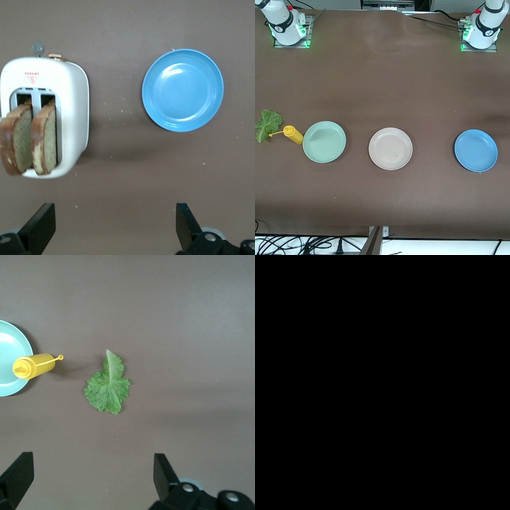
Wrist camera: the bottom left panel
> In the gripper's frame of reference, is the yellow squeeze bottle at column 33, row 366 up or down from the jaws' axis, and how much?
2.5 inches up.
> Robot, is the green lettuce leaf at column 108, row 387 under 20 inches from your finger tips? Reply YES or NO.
YES.
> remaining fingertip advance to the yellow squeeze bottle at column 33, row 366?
About 10.0 inches.
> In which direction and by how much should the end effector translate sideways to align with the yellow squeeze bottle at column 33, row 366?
5.4 inches to the left.
